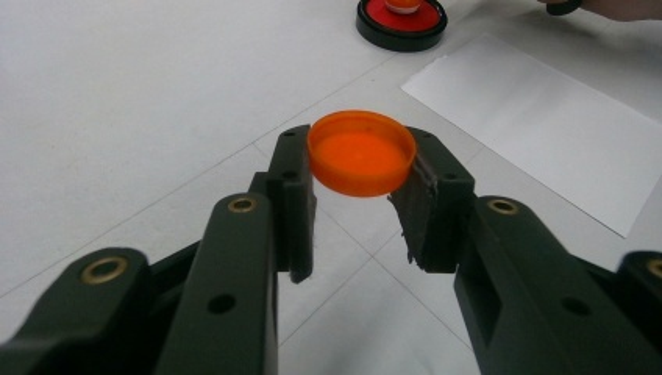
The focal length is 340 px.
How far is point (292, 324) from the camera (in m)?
0.139
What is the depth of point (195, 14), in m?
0.259
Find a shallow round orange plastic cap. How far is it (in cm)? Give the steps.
Location: (361, 144)
Opposite edges: (309, 153), (414, 153)
Size in pixels = 414 - 309 = 105 px
True size ≈ 3.1 cm
Depth = focal length · true size / size in pixels = 340 · 3.1 / 105 = 10.0 cm
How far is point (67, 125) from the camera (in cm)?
19.0
